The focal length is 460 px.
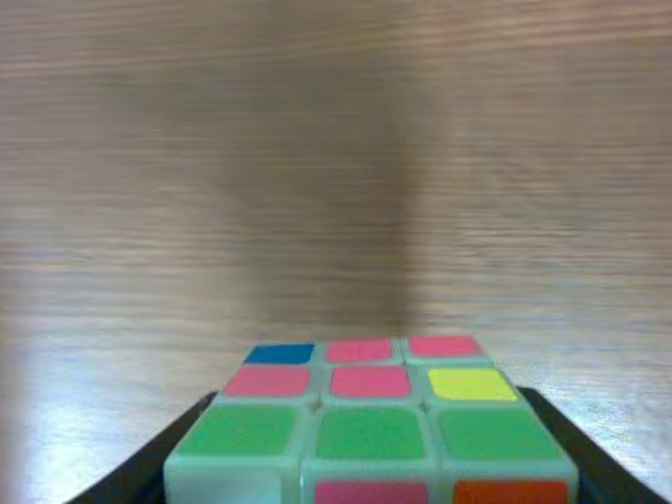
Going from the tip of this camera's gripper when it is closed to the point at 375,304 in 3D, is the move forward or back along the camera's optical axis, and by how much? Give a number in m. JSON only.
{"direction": "forward", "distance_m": 0.065}

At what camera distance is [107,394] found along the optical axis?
0.18m

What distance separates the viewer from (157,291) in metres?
0.17

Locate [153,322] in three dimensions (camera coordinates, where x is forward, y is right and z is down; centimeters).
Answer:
(17.6, -6.9, 2.7)

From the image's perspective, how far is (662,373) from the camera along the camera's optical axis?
0.14 meters

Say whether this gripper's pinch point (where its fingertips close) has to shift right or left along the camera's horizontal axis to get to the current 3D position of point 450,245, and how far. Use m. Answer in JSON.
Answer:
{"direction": "right", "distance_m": 0.034}

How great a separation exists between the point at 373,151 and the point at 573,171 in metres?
0.07

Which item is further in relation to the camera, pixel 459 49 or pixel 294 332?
pixel 294 332

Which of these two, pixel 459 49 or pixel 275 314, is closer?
pixel 459 49

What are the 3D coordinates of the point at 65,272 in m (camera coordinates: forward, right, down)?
(0.180, -0.105, 0.008)

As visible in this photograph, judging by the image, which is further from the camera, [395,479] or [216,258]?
[216,258]

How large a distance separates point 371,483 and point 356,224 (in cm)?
10.2

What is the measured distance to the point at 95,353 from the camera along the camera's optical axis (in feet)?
0.60

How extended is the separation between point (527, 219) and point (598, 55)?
2.16 inches

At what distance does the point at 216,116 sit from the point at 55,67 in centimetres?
6.5

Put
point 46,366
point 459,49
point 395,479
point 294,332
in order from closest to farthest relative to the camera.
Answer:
point 395,479, point 459,49, point 294,332, point 46,366

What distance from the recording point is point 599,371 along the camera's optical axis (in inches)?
5.84

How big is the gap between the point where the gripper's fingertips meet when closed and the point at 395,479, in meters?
0.03

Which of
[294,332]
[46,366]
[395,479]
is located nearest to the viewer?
[395,479]

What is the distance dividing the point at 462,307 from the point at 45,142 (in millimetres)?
165

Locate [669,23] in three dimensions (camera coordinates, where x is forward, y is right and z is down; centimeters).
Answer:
(13.2, 10.2, -7.0)

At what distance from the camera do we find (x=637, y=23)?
134 mm

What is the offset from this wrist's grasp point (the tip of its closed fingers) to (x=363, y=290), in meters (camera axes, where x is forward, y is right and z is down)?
(0.065, 0.006, -0.021)

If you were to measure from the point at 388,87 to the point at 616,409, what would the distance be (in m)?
0.13

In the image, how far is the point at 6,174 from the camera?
17.9cm

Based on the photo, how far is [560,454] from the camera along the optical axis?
6.8cm

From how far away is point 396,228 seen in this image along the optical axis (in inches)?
6.10
